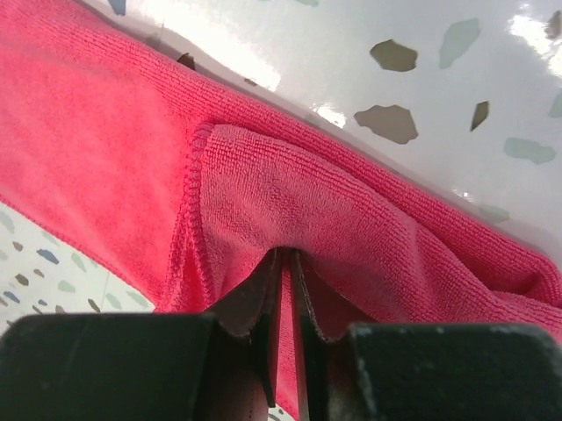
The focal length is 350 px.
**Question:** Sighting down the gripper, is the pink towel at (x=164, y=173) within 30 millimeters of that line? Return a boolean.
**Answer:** false

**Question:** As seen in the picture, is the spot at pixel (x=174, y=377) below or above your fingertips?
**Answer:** below

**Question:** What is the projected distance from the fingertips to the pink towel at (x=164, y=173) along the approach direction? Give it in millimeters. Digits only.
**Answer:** 32

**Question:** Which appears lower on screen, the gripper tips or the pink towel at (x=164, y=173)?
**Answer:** the gripper tips

